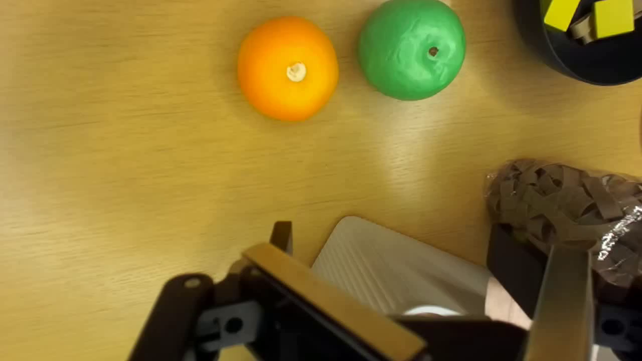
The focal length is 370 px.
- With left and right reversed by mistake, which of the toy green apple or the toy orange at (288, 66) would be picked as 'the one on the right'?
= the toy orange
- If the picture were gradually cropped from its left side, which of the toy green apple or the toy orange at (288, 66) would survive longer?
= the toy green apple
